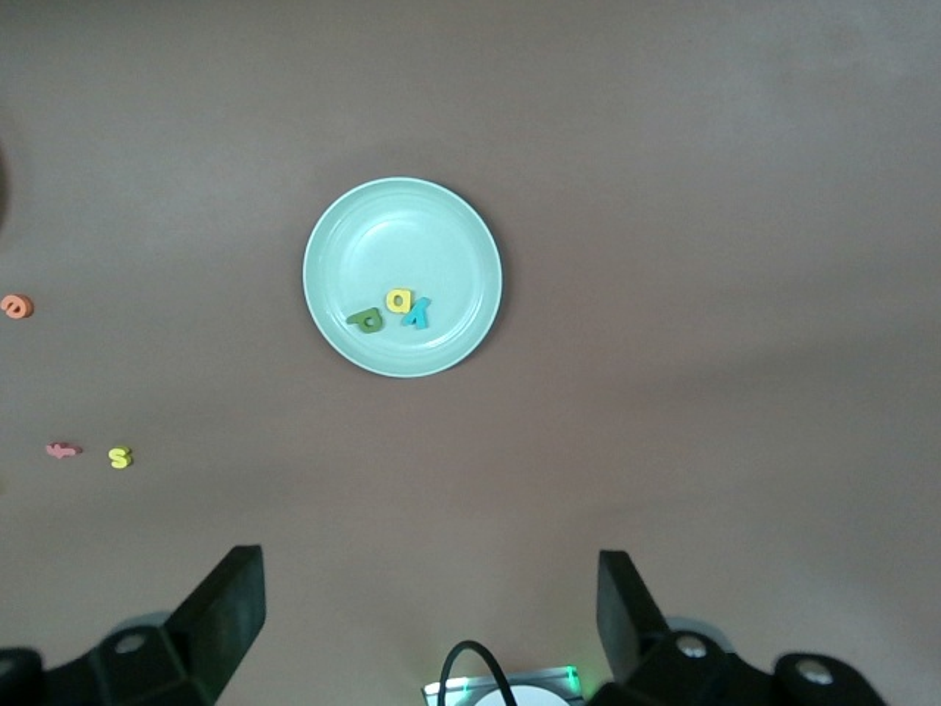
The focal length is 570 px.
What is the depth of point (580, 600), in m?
0.677
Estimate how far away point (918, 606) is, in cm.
66.0
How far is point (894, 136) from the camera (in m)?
0.533
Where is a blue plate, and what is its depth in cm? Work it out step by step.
Position in the image: (400, 231)
Endpoints: (402, 178), (402, 377)
Size in the image = 377 - 178 = 199 px
True size: about 19.7 cm
Depth = focal length * true size / size in the image = 570 * 19.7 / 199 = 56.4 cm
